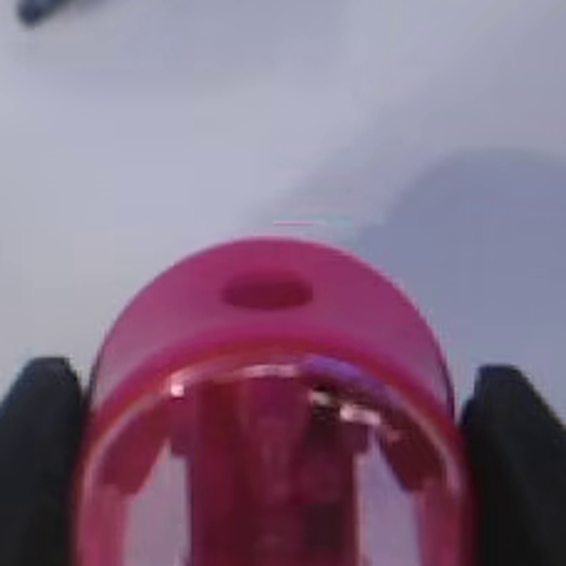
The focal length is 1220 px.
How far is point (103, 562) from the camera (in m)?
0.101
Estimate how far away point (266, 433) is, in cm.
9.9
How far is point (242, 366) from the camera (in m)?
0.098
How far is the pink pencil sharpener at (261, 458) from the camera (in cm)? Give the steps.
Real size ~ 3.1 cm
Edges: (83, 458), (462, 458)
Apparent size = 462 - 83 = 379 px
Distance from the camera = focal length * real size / apparent size = 1220 * 3.1 / 379 = 10.0 cm
